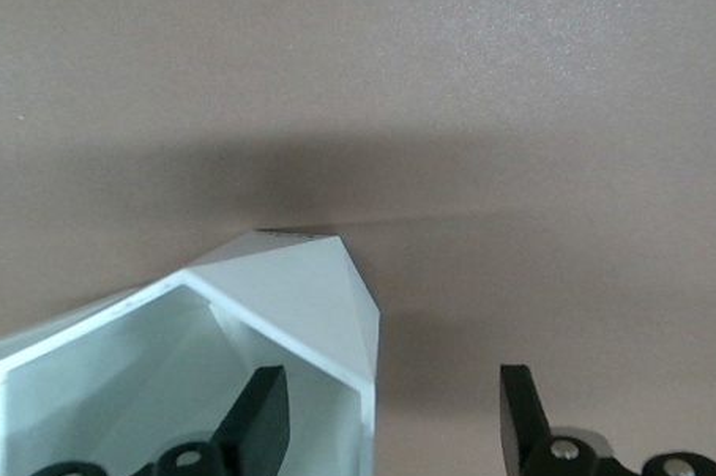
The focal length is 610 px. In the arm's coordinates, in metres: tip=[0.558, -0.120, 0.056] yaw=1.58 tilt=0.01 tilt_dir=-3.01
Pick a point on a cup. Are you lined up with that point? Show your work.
Cup: at (295, 304)
Spot straight below the gripper: (401, 326)
Gap right in the picture: about -0.023 m
Gap up in the picture: about 0.028 m
Picture right, in the arm's axes = (cos(yaw), sin(yaw)) = (cos(1.58), sin(1.58)) = (-0.009, 1.000)
Picture up, in the arm's axes = (-sin(yaw), cos(yaw)) = (-1.000, -0.009)
Move = gap right * picture right + gap up * picture up = -0.023 * (-0.009, 1.000) + 0.028 * (-1.000, -0.009) = (-0.028, -0.023) m
Target = tip + move = (0.558, -0.120) + (-0.028, -0.023) = (0.530, -0.143) m
Distance to move = sqrt((-0.028)^2 + (-0.023)^2) = 0.036 m
Lined up (within 0.02 m)? 0.036 >= 0.02, so no
